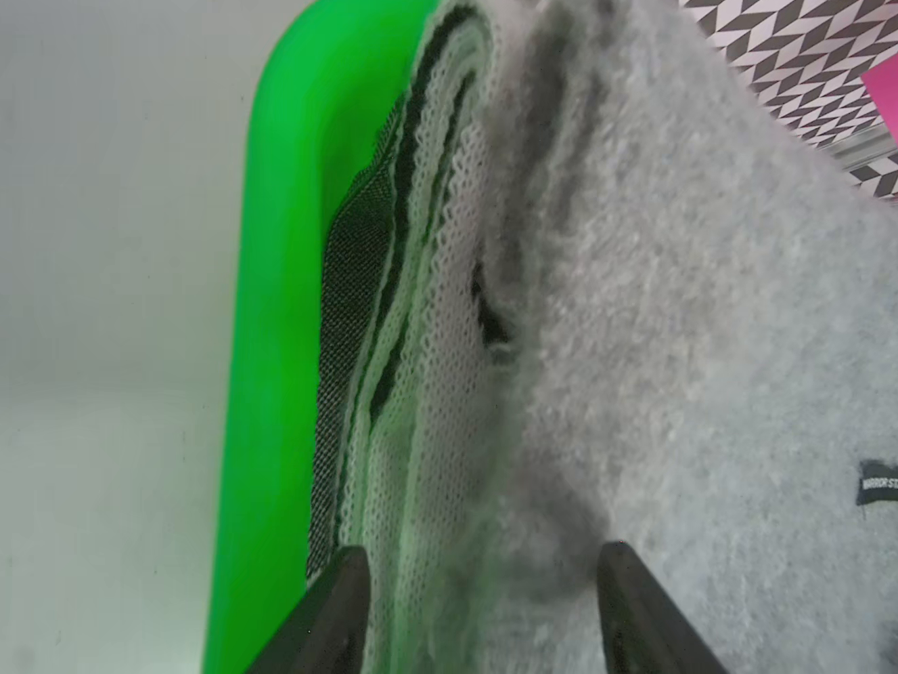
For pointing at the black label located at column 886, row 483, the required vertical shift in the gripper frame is down.
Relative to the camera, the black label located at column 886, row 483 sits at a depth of 21.1 centimetres.
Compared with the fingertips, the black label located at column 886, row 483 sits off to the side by 20.9 centimetres to the right.
